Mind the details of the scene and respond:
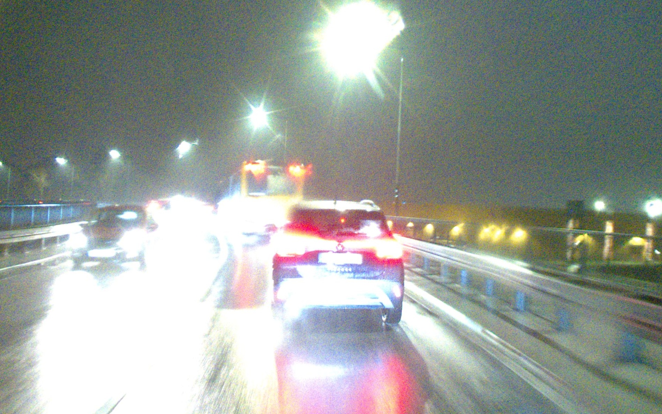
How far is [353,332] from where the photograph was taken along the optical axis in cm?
687

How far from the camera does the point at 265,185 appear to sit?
23320mm

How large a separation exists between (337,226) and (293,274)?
2.33 ft

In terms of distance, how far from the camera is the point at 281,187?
76.9 ft

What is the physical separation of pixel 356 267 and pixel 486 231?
37.1 ft

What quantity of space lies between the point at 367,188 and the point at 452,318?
2425 millimetres

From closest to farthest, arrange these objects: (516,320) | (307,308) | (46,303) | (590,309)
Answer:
1. (590,309)
2. (307,308)
3. (516,320)
4. (46,303)

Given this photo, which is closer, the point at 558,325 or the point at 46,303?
the point at 558,325

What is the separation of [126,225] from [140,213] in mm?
874

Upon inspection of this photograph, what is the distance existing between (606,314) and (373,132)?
2.97 metres

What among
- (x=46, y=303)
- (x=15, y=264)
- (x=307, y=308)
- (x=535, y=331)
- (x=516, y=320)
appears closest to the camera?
(x=307, y=308)

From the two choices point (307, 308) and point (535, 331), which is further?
point (535, 331)

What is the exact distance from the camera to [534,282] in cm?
731

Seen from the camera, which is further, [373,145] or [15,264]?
[15,264]

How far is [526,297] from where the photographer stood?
8186 millimetres

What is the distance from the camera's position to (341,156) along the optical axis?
6.82 meters

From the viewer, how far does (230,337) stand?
696 centimetres

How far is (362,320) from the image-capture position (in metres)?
6.77

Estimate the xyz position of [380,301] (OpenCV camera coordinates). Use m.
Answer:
(0.55, 1.01, 6.76)

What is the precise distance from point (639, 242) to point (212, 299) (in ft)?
23.6

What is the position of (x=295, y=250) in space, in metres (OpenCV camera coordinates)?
(-0.40, 0.47, 6.82)

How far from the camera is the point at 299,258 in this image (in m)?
6.81

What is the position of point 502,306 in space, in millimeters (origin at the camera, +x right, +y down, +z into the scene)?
(2504, 1383, 8794)
